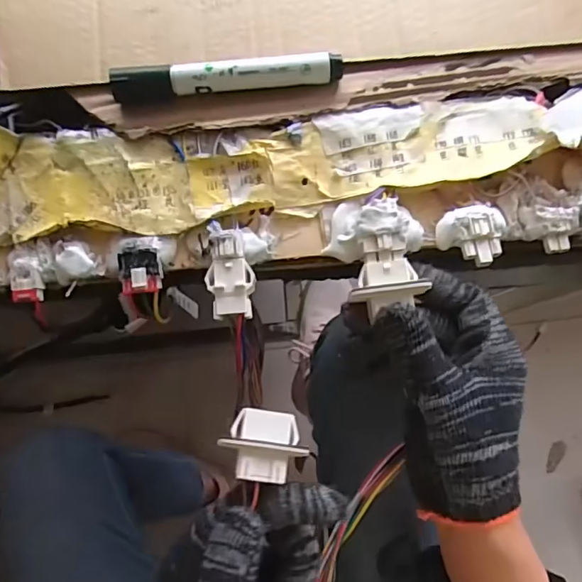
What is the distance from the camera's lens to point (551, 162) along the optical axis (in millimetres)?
301

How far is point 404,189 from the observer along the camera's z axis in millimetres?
289

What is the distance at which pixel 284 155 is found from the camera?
11.57 inches

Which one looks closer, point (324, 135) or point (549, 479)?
point (324, 135)

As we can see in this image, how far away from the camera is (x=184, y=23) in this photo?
0.311 metres

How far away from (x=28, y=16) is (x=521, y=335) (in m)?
1.039

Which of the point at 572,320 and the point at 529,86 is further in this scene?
the point at 572,320

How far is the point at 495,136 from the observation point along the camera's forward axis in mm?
298

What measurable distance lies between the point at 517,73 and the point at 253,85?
161 millimetres

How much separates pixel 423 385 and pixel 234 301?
107 millimetres

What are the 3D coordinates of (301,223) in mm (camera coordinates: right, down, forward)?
(6, -39, 293)

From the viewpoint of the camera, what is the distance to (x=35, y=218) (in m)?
0.286

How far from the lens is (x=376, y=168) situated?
0.293 meters

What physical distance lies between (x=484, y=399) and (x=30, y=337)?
967mm

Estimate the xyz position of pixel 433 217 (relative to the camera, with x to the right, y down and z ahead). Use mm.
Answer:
(83, -43, 295)

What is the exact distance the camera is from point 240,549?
8.69 inches

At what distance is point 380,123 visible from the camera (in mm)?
297

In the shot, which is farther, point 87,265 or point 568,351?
point 568,351

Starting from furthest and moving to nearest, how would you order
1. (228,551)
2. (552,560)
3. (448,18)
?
(552,560) > (448,18) > (228,551)

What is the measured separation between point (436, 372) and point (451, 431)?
0.098 feet

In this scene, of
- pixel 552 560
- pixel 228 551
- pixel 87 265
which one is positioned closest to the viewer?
pixel 228 551

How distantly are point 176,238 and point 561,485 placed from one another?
104.5 centimetres

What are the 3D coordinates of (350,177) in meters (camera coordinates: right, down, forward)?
(0.034, -0.065, 0.293)
